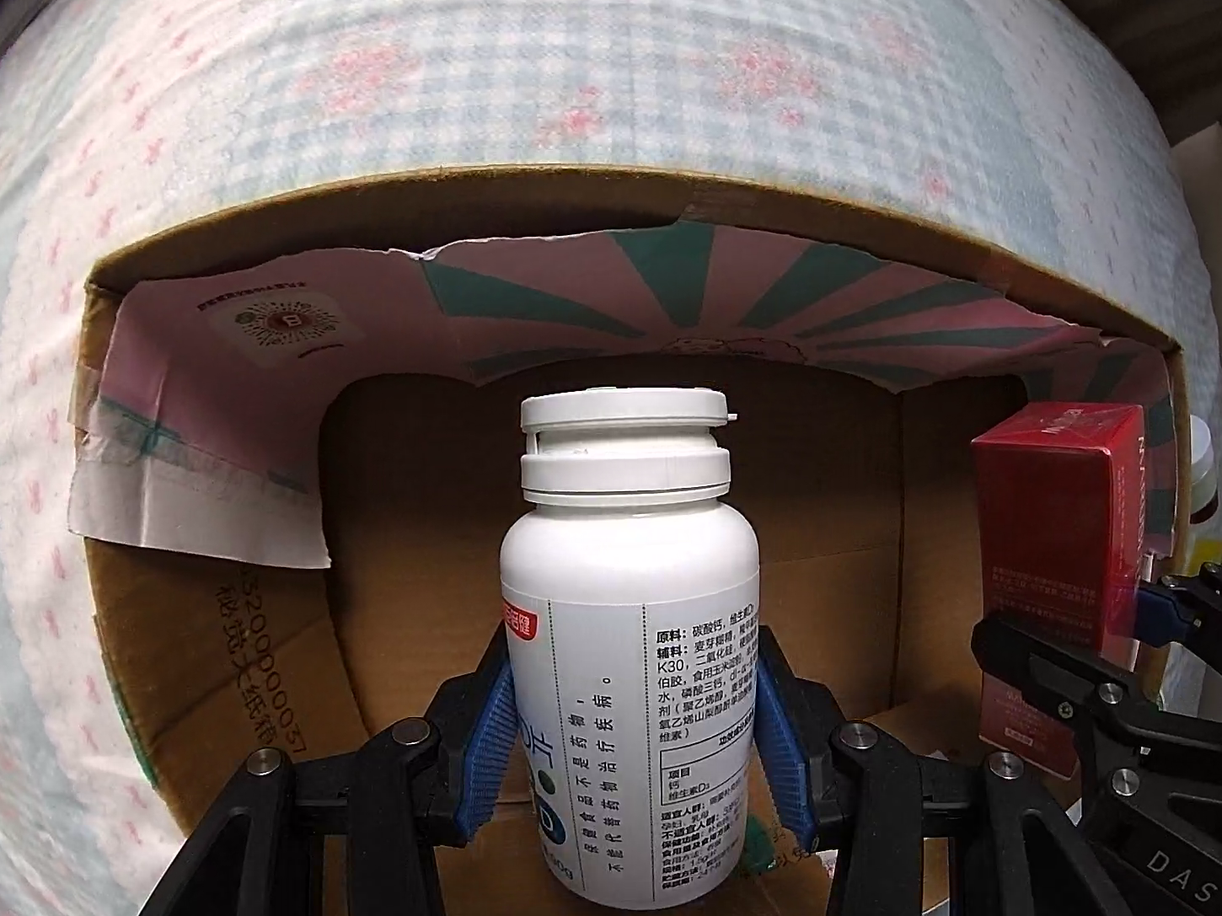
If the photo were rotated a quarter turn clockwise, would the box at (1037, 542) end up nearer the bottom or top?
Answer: bottom
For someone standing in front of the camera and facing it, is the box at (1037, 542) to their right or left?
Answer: left
